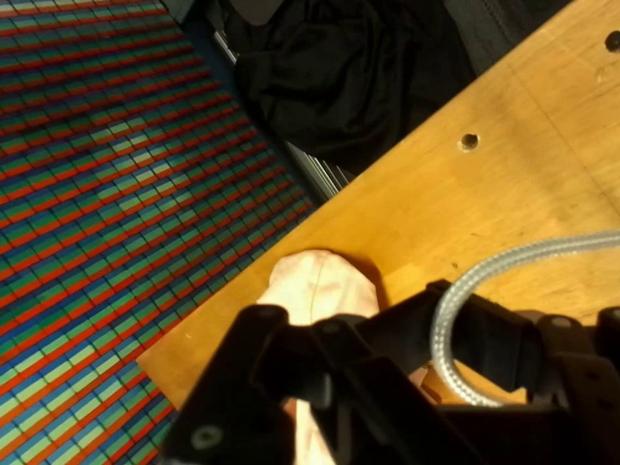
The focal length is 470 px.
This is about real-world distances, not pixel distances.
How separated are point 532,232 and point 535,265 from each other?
2.1 centimetres

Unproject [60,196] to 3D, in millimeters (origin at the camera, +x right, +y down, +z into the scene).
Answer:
(-484, -71, 966)

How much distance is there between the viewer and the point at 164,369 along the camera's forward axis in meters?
0.623

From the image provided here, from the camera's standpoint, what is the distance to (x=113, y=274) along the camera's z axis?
3.147 ft

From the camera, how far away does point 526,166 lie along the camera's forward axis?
24.3 cm

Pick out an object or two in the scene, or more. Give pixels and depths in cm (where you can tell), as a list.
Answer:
- colourful patterned screen [93,194]: 100.3 cm
- thin white cord [551,247]
- pale pink cloth [321,285]: 34.0 cm

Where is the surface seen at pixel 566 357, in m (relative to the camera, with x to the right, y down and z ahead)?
(0.054, 0.026, 0.095)

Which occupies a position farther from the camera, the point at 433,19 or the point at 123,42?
the point at 123,42

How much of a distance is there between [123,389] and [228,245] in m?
0.384

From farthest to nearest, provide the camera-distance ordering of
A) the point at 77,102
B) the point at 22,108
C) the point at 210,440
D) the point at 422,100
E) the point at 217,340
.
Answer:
the point at 422,100
the point at 77,102
the point at 22,108
the point at 217,340
the point at 210,440

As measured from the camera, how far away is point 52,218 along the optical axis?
941 millimetres

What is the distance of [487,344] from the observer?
0.390 ft

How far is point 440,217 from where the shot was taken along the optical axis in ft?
0.944

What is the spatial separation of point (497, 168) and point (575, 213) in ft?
0.152

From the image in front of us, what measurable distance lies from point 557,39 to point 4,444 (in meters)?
0.903

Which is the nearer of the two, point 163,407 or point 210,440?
point 210,440

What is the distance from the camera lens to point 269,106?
4.608 feet

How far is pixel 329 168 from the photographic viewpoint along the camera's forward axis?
1.431 m
